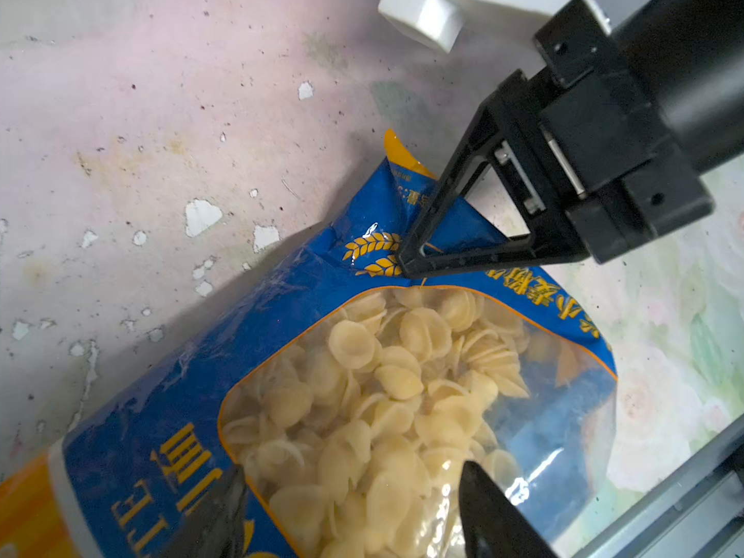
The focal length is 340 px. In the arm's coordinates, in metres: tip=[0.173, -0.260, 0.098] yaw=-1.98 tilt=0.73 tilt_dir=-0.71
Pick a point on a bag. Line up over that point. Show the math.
Bag: at (361, 379)
Spot straight below the gripper: (325, 452)
Error right in the image ≈ 0.016 m
Error up in the image ≈ 0.022 m
Image right, in the arm's axes = (cos(yaw), sin(yaw)) = (cos(-1.98), sin(-1.98)) = (-0.398, -0.917)
Image up, in the arm's axes = (-sin(yaw), cos(yaw)) = (0.917, -0.398)
Move = error right × image right + error up × image up = 0.016 × (-0.398, -0.917) + 0.022 × (0.917, -0.398) = (0.014, -0.023) m
Target = tip + move = (0.173, -0.260) + (0.014, -0.023) = (0.187, -0.283) m
Distance to move = √(0.014² + (-0.023)²) = 0.027 m
Already lined up (within 0.02 m)? 0.027 ≥ 0.02, so no
